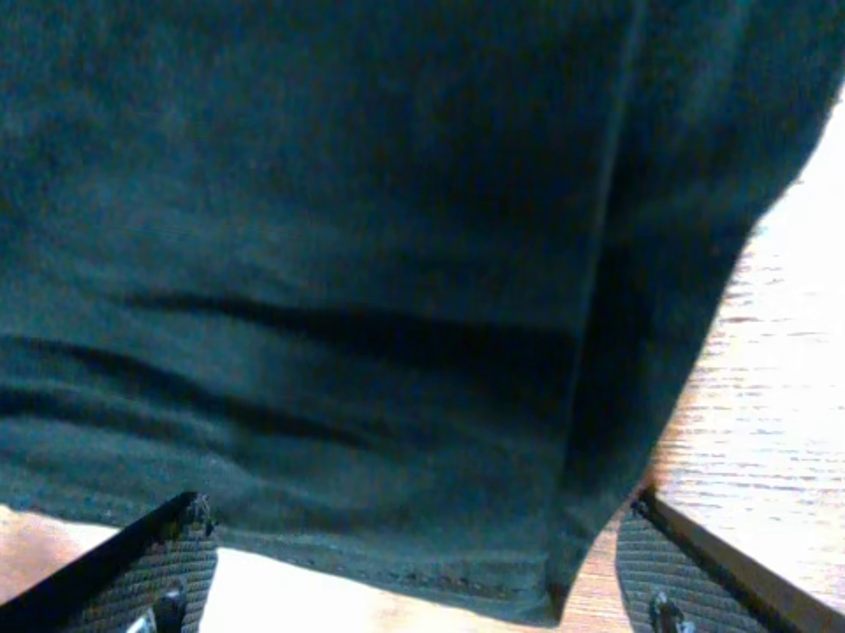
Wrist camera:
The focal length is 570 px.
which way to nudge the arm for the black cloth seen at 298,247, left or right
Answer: left
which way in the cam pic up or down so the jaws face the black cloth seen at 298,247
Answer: up
